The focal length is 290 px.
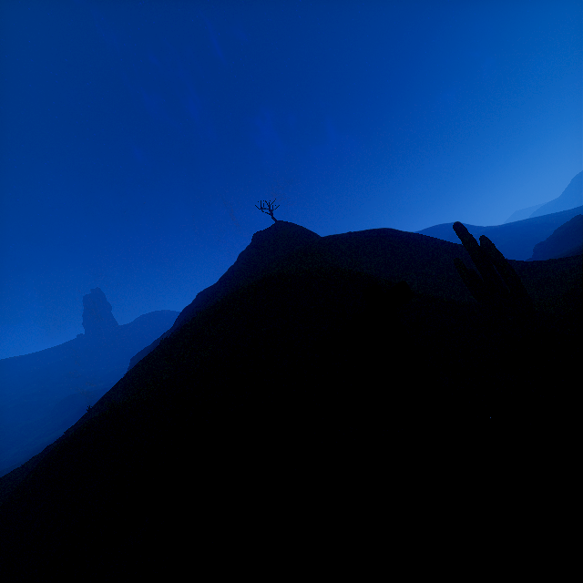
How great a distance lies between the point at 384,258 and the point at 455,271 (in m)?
6.46

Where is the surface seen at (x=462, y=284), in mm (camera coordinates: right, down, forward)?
(12497, -500, 21328)

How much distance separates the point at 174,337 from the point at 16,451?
295 feet

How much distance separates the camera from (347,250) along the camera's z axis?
86.2ft

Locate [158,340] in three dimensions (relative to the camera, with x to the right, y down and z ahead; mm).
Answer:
(-26599, 9780, 58500)

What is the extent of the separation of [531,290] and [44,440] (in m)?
101

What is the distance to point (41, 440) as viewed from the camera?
73750 mm

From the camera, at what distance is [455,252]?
26.5 metres

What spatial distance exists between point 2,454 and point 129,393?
9150 cm

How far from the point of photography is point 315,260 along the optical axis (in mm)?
20156

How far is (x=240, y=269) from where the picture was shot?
1446 inches

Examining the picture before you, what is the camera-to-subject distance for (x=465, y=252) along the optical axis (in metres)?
26.2

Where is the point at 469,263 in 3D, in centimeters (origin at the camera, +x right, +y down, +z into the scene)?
(1496, -233, 2448)

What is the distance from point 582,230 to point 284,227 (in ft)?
213

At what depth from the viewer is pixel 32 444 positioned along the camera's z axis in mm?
72625

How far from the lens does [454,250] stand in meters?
26.9

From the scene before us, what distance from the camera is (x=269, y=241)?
36.5 m
